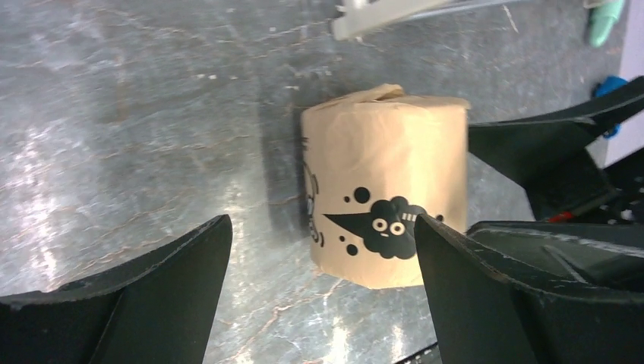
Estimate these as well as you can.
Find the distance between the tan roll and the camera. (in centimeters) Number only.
17.9
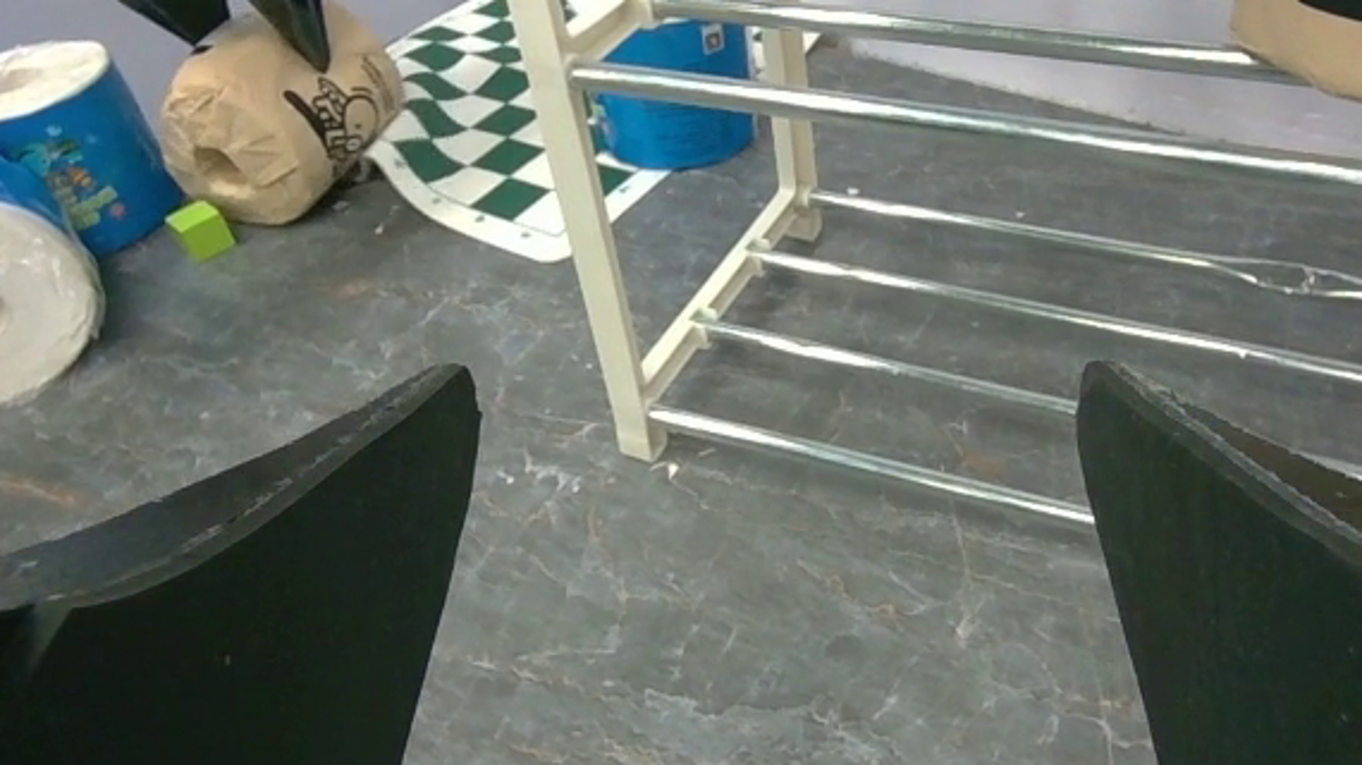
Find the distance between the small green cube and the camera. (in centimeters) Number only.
61.1
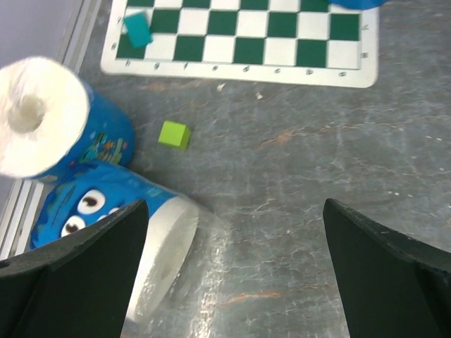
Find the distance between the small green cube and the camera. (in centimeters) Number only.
33.0
